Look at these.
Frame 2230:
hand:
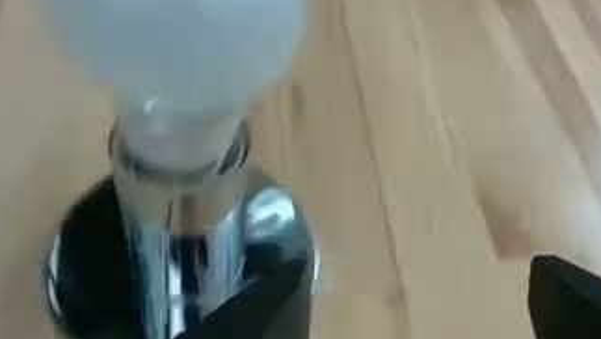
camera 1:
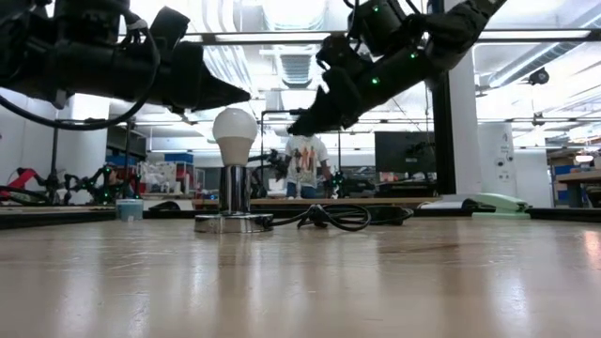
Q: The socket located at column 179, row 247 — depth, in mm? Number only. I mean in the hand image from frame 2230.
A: 199
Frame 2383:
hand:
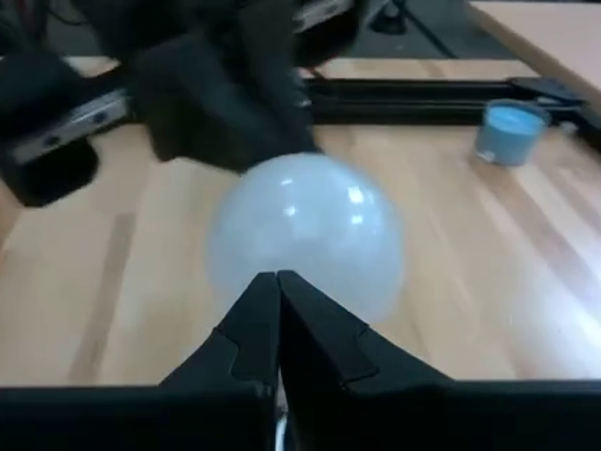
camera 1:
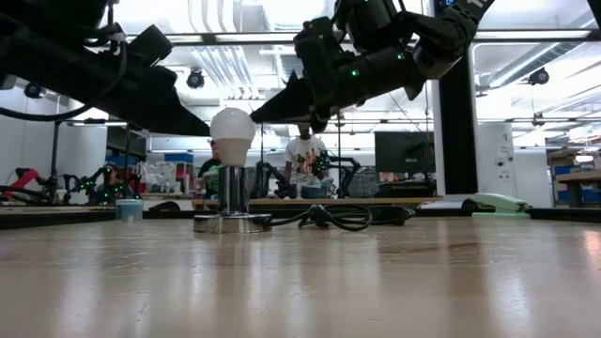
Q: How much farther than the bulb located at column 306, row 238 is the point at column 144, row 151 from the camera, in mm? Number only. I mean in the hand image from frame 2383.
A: 281
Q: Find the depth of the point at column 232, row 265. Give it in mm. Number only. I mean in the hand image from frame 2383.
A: 128
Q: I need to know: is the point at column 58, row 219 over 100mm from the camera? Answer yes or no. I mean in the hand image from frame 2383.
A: yes
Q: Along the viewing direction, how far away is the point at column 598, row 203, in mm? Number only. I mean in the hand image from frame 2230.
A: 289
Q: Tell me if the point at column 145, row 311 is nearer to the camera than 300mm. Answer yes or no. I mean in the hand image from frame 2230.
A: yes
